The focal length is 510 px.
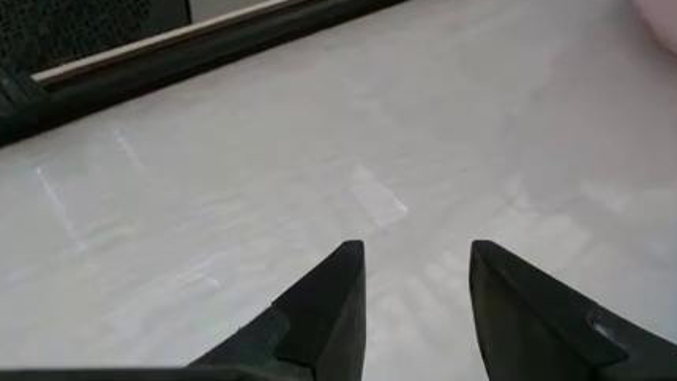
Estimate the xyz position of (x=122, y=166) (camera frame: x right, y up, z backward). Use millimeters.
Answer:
(-127, 14, -310)

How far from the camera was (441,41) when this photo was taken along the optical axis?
1.387ft

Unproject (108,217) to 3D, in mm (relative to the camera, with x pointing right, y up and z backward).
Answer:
(-127, -15, -290)

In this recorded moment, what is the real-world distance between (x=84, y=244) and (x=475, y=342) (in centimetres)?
21.4

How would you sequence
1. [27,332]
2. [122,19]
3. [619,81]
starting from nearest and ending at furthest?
[27,332] → [619,81] → [122,19]

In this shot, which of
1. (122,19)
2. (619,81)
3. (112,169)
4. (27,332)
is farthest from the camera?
(122,19)

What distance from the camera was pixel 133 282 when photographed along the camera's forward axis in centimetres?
26.9

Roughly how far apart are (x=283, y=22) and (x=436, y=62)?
12.4cm

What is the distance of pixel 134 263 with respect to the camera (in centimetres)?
27.5

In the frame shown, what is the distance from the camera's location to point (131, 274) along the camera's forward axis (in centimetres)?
27.1

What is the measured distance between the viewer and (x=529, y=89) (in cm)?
40.1

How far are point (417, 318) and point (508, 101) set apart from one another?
0.660 ft

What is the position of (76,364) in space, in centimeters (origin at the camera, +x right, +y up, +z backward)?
(-12.0, -8.0, -24.3)

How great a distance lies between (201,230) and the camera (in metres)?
0.291

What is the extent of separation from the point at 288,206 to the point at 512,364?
9.23 inches

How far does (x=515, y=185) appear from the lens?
339 mm

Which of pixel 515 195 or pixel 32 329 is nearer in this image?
pixel 32 329

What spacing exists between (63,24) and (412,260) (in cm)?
59.7

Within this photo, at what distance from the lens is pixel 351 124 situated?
0.353m

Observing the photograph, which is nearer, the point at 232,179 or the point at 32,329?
the point at 32,329

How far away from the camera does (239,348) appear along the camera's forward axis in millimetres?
65

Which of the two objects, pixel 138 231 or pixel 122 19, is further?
pixel 122 19

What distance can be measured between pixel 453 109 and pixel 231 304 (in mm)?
213
